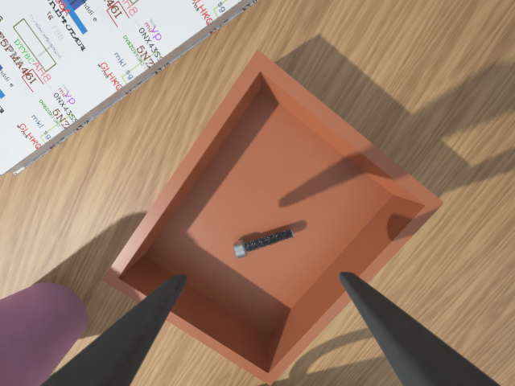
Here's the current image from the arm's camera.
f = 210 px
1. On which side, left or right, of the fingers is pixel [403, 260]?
In the photo, pixel [403, 260] is found to the right of the gripper.
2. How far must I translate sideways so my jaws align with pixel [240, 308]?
The lateral offset of pixel [240, 308] from the gripper fingertips is 0.017 m to the left.
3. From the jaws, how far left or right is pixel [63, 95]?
The side offset from the fingertips to pixel [63, 95] works out to 0.127 m to the left.
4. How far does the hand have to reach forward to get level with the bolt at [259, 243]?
Along where the gripper points, the separation between its tips and the bolt at [259, 243] is 0.042 m.
